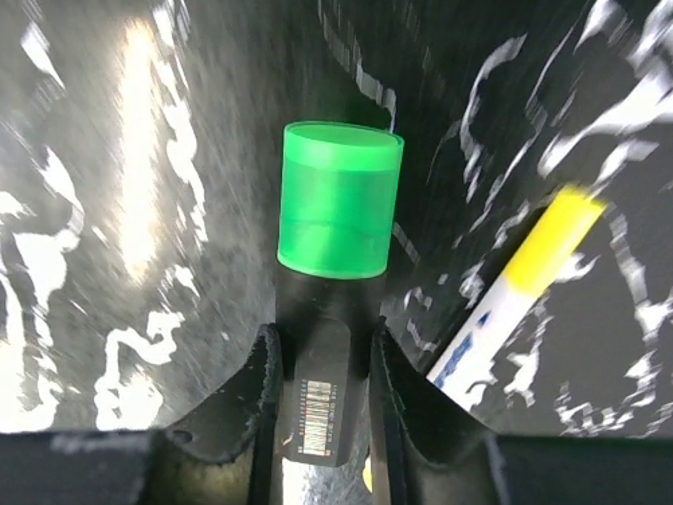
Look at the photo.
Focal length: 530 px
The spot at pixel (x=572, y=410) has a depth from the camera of 0.177 metres.
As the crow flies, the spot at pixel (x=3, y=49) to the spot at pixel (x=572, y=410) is 0.204 metres.
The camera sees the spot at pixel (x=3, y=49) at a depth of 0.139 metres.
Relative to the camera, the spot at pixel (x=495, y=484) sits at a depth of 0.032 metres.
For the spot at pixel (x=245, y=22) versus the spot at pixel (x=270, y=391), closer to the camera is the spot at pixel (x=270, y=391).
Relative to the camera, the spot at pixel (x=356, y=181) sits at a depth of 0.109 metres.
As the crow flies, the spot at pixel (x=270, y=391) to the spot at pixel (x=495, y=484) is 0.069 metres.
